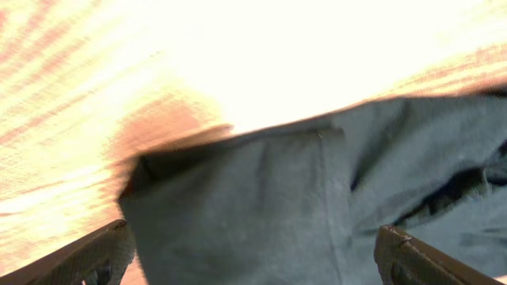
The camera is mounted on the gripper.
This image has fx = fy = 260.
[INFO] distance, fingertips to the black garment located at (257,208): 0.11 m
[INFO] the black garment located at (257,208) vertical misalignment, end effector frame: down by 0.06 m
